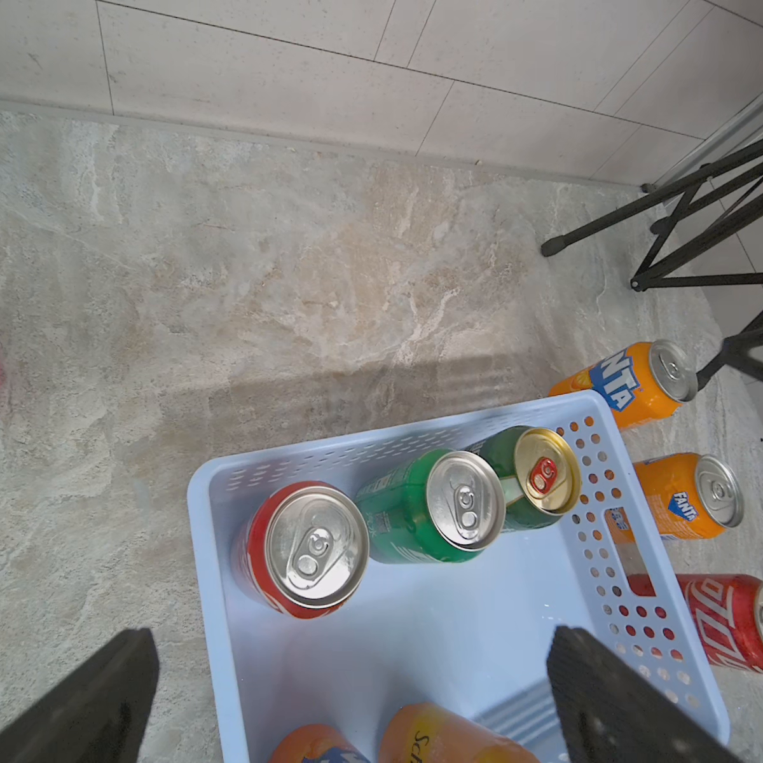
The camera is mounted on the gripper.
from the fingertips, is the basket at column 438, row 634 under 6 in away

No.

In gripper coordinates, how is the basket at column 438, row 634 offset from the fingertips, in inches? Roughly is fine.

3 in right / 8 in down / 6 in forward.

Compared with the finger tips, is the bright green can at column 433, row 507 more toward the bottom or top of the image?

Top.

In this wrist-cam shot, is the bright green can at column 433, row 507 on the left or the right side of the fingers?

Right.

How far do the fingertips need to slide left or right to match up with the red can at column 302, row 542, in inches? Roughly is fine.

1 in left.

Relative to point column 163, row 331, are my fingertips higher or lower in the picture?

Lower.

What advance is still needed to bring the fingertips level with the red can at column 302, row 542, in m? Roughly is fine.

About 0.09 m.

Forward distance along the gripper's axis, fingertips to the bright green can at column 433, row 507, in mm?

About 122 mm.

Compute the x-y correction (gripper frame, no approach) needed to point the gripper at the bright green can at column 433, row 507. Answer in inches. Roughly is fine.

2 in right / 3 in down.

